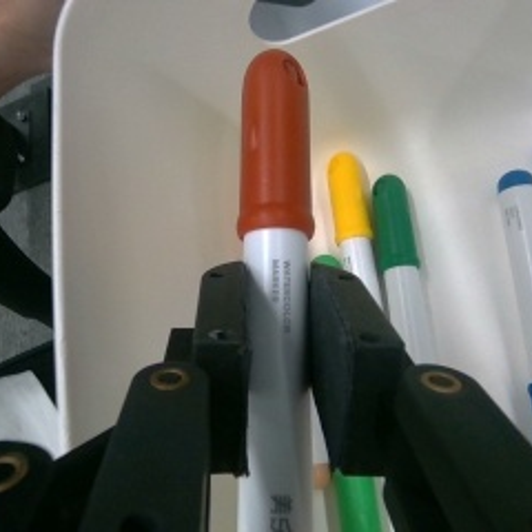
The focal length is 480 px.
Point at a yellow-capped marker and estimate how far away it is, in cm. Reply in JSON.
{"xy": [346, 180], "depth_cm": 22.3}
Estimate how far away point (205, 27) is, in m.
0.165
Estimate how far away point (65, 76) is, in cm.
12.6
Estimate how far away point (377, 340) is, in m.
0.074
